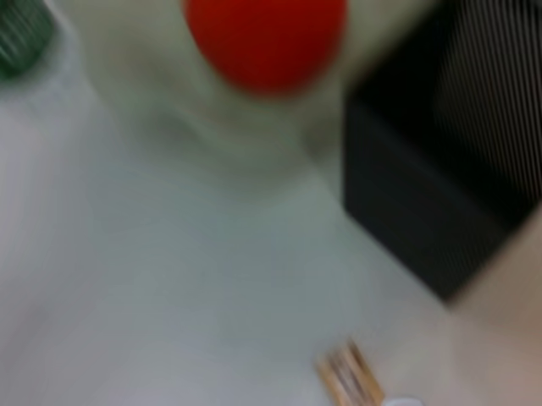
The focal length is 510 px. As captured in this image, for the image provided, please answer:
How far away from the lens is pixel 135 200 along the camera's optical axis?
0.914ft

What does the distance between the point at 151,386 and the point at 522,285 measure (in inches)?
7.30

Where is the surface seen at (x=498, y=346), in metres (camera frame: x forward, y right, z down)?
(0.241, 0.103, 0.066)

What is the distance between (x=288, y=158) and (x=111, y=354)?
0.442 feet

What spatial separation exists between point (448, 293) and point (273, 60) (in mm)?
144

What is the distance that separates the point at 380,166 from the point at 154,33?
0.181 m

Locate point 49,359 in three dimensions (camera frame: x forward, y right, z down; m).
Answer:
(0.260, -0.114, 0.078)

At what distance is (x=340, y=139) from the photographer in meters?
0.278

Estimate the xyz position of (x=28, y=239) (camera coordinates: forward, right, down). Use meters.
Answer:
(0.278, -0.134, 0.019)

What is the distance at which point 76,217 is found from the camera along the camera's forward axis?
279 millimetres

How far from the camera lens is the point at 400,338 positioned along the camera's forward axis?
0.807ft

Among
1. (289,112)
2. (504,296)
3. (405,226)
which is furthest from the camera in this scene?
(289,112)

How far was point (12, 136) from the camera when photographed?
296 mm

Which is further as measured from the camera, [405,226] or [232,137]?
[232,137]

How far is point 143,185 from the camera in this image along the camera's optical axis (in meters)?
0.281

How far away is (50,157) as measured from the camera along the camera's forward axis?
0.290 meters

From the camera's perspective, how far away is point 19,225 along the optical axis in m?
0.281

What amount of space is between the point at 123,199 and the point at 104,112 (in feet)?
0.178

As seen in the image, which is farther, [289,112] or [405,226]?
[289,112]

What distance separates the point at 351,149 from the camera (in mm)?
197

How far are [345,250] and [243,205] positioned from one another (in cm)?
5.9

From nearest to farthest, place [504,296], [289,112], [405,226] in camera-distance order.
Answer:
[405,226] → [504,296] → [289,112]
